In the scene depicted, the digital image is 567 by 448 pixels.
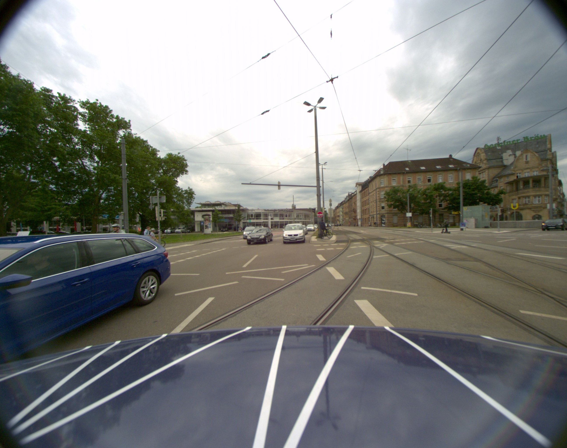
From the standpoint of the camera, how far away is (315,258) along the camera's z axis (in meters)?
9.88

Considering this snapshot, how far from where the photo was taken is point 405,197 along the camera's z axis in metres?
45.9

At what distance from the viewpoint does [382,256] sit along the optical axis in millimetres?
9760

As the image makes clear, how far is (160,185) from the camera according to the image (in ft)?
115

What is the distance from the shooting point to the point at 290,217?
74.8 m

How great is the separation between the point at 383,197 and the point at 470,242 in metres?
46.6

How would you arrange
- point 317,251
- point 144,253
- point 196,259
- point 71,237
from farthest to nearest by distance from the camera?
point 71,237 > point 317,251 > point 196,259 > point 144,253

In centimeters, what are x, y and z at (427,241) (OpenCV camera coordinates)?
(1203, 128, 1680)

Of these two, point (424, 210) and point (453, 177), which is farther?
point (453, 177)

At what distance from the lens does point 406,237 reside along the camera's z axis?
2175 cm

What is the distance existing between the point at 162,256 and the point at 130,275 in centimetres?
121

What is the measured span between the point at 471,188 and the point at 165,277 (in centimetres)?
5977

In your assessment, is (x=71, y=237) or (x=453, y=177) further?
(x=453, y=177)

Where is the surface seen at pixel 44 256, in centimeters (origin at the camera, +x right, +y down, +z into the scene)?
(-313, 40, 259)

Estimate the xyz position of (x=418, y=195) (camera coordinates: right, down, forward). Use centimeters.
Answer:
(3027, -686, 4513)

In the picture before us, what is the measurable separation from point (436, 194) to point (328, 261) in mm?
50369

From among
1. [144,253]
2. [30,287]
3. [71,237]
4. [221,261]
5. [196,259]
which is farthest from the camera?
[71,237]

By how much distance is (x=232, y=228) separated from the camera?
242ft

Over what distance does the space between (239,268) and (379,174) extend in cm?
6016

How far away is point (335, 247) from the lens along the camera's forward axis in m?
13.9

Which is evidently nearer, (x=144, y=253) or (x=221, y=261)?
(x=144, y=253)

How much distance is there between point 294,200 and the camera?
74695mm

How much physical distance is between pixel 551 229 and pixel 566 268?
33.5 m
